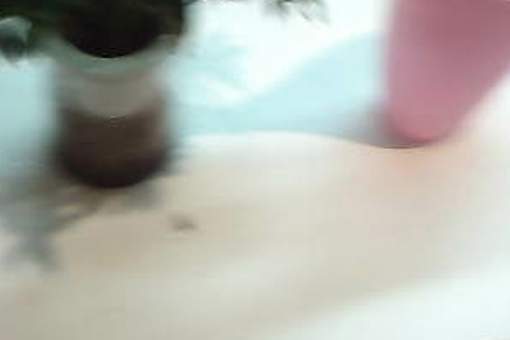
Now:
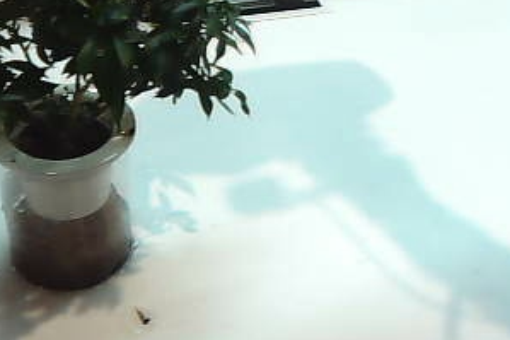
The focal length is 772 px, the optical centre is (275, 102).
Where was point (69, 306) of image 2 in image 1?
[107, 205]
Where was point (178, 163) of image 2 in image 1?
[230, 56]
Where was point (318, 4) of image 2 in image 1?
out of view
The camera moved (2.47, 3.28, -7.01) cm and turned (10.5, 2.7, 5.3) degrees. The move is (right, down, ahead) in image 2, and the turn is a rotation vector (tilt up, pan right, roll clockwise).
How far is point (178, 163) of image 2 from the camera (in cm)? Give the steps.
Same point in image 1: (230, 56)
Lens distortion: small
Corrected for the turn = (230, 56) rotated by (-10.5, -2.7, -5.3) degrees = (195, 204)
Shift in y = 204 − 163 = 41 px
Pixels from centre = 204 − 102 = 102 px
Depth = (focal length × move down − pixels from centre × move ahead) / shift = (772 × 3.28 − 102 × (-7.01)) / 41 = (2532.16 − (-715.02)) / 41 = 3247.18 / 41 = 79.2 cm
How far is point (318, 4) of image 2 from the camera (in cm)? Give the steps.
Same point in image 1: out of view, so can't triangulate
Depth by eye ≈ 105.4 cm
